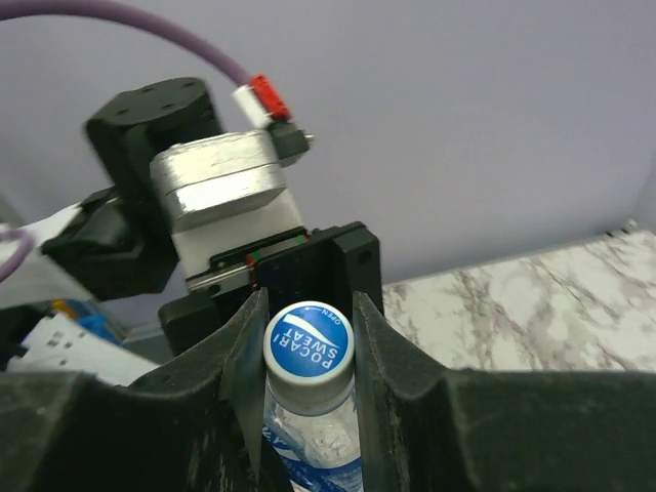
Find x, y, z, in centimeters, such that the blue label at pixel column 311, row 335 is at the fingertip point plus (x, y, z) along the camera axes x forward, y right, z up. (-3.3, 0.0, -0.6)
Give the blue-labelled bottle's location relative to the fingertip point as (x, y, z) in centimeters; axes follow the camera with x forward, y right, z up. (-3.2, -0.3, -2.5)
